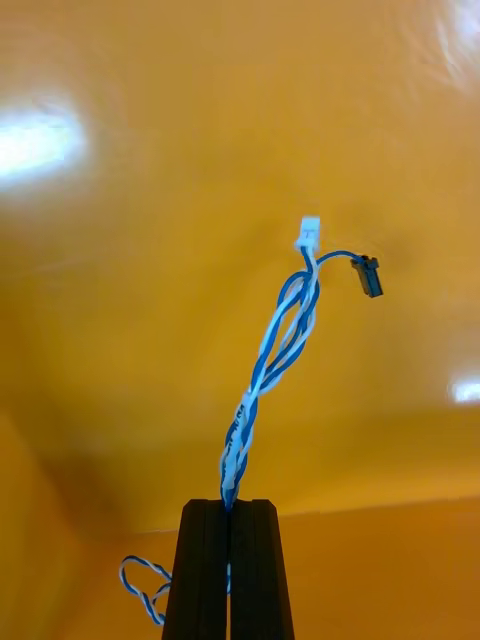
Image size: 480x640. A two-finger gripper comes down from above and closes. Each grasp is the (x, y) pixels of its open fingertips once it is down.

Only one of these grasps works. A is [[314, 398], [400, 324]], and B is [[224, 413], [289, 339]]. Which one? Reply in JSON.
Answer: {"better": "B", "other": "misses"}

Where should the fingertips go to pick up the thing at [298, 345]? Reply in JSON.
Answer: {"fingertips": [[233, 403], [274, 349]]}

